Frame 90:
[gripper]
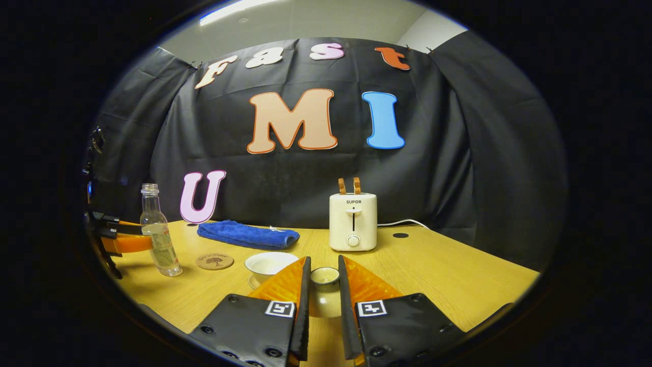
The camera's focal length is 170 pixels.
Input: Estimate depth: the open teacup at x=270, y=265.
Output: 24.9 centimeters
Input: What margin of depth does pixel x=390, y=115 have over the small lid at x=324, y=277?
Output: 52.0 centimeters
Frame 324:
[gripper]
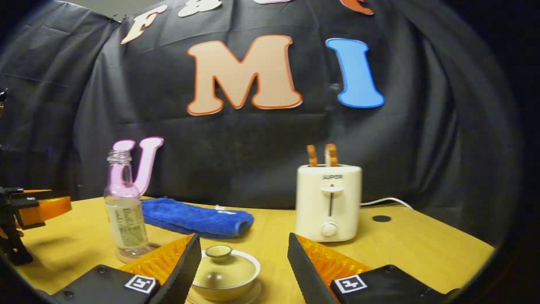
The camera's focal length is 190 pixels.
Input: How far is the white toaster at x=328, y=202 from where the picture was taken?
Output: 32.6 centimeters
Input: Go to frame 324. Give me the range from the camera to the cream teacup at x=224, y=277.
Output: 13.7 centimeters
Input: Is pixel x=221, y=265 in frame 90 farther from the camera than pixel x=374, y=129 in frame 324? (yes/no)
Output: No
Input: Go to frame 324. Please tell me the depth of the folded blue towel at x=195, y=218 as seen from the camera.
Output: 37.7 centimeters
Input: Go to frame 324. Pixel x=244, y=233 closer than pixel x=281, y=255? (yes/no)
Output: No
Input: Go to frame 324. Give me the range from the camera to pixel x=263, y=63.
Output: 60.6 centimeters
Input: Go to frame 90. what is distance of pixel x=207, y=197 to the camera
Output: 64.5 centimeters
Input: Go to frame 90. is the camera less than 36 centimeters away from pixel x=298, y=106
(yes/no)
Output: No
